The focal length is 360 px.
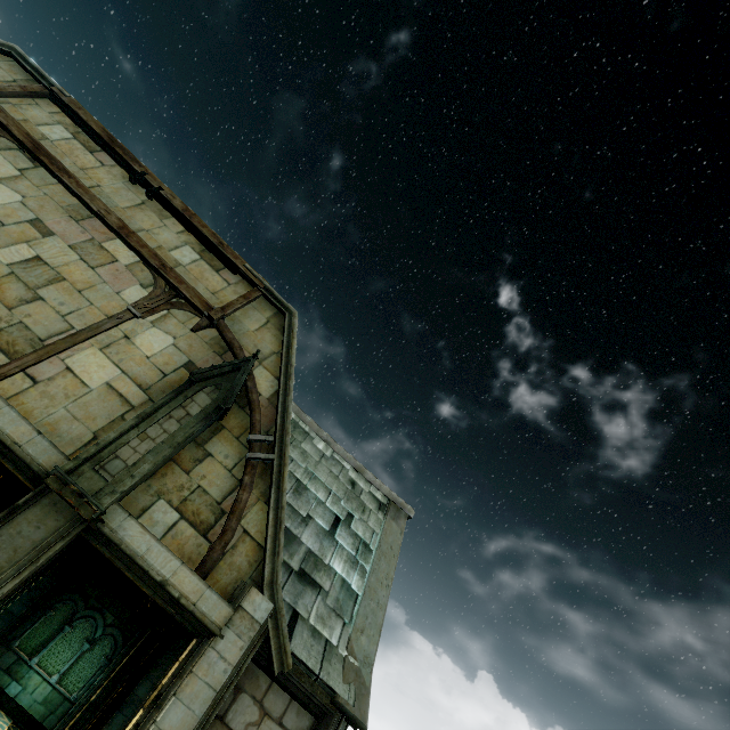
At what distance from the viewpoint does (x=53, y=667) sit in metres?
31.3

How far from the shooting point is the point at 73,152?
9.27 meters

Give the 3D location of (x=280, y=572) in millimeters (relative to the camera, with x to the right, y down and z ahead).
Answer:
(-1551, 3780, 6664)

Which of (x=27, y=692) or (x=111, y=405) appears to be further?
(x=27, y=692)

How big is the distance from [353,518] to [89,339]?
7.31 m

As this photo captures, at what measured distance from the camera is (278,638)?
6.18 m

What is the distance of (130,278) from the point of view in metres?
8.31

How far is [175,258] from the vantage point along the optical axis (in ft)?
30.2

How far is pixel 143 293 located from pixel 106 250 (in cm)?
134

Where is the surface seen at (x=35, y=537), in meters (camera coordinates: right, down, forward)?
(-4.55, 2.39, 5.05)

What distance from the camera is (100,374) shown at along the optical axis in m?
7.01

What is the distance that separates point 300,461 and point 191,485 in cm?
337

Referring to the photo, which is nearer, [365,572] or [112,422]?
[112,422]

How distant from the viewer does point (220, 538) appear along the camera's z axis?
6520 millimetres

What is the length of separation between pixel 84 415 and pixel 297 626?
5444 mm

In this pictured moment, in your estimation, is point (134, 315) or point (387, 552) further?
point (387, 552)

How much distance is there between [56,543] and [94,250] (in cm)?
616

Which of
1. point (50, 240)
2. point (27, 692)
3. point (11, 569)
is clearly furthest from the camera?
point (27, 692)

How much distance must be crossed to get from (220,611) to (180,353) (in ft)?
16.6

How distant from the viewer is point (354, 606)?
7957 mm

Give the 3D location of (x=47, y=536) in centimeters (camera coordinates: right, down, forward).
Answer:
(-447, 242, 514)

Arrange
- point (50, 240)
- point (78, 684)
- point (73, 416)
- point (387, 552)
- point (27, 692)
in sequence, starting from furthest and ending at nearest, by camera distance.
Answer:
point (78, 684) → point (27, 692) → point (387, 552) → point (50, 240) → point (73, 416)

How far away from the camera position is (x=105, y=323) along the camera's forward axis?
24.5ft
